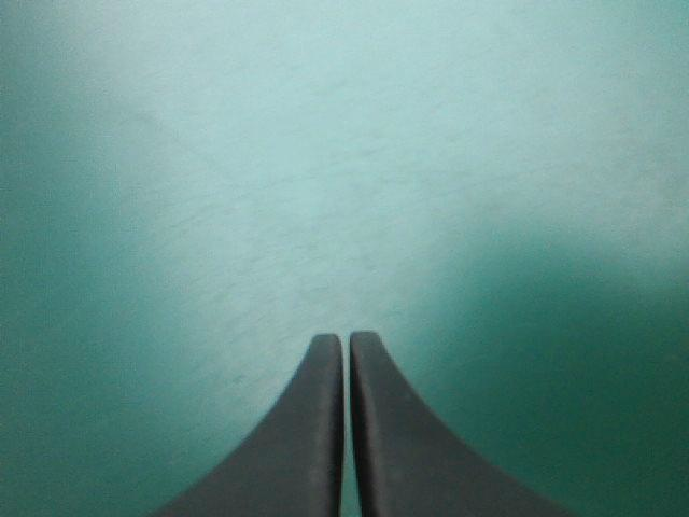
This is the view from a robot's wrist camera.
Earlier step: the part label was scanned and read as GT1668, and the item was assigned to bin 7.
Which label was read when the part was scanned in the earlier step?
The label was GT1668.
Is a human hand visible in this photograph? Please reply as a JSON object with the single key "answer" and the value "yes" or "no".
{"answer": "no"}
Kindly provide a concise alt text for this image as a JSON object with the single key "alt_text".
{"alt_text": "Two dark gripper fingers in front of a smooth teal-green surface"}
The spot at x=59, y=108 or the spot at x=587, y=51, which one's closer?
The spot at x=59, y=108
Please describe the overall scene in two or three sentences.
A smooth teal-green surface fills the view, with a paler area across the middle and top and darker green areas towards the left and lower right. Two dark, tapered gripper fingers extend up from the bottom edge, with only a narrow gap between them. The image is soft and slightly blurred, and no separate object is clearly visible on the surface.
